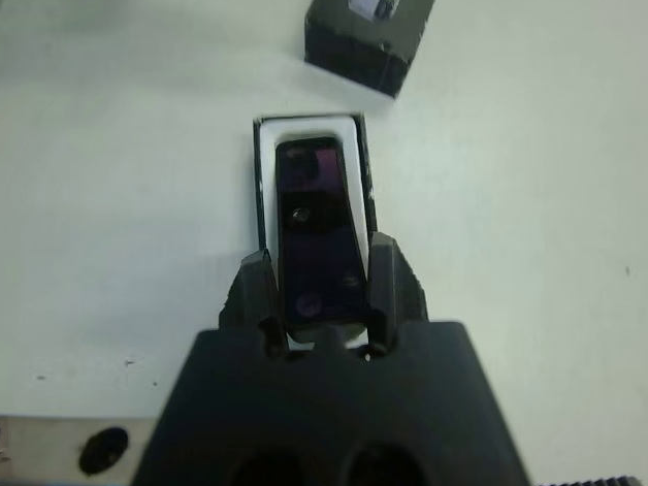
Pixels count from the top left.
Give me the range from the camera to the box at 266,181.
5.0 inches
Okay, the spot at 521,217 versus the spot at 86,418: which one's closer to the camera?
the spot at 86,418
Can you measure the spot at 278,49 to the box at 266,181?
3.6 inches
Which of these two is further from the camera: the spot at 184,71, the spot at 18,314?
the spot at 184,71
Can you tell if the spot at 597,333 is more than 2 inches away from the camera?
yes
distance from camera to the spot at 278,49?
6.8 inches
